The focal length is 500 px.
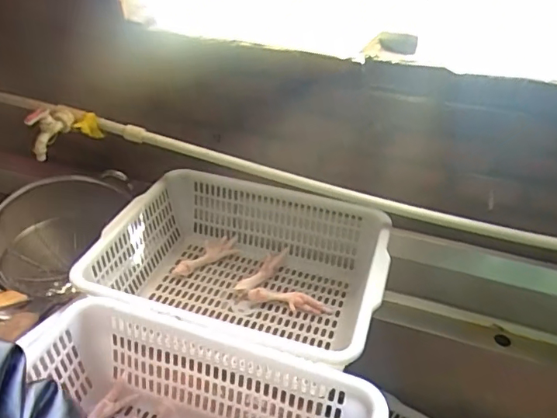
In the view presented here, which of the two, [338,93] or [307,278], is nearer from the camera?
[338,93]

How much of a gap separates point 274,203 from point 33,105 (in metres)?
0.588

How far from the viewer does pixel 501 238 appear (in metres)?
0.942

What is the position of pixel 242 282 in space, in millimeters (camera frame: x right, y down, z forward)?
(-76, 154, 1052)

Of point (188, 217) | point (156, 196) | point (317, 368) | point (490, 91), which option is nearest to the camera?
point (317, 368)

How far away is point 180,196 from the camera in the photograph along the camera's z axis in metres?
1.156

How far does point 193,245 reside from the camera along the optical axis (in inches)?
45.16

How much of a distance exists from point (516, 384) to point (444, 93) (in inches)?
23.86

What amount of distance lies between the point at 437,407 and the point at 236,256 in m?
0.543

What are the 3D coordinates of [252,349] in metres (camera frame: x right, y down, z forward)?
(-0.037, 0.199, 0.711)

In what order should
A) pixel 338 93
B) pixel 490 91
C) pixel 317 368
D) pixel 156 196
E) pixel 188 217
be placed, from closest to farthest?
pixel 317 368, pixel 490 91, pixel 338 93, pixel 156 196, pixel 188 217

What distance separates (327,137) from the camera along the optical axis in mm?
1029

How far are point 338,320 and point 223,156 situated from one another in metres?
0.403

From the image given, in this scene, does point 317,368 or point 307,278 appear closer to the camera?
point 317,368

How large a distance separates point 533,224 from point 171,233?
0.737 m

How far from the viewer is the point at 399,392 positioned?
3.575 feet

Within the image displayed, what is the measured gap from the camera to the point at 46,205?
1118 mm

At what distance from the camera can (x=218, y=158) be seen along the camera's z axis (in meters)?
1.036

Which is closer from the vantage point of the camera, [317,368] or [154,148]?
[317,368]

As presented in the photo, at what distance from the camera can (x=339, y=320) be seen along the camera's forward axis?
98.1 cm

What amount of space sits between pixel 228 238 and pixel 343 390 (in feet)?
1.766

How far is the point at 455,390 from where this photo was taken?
1.057 metres

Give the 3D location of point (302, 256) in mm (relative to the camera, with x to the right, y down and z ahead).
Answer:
(52, 105, 1104)
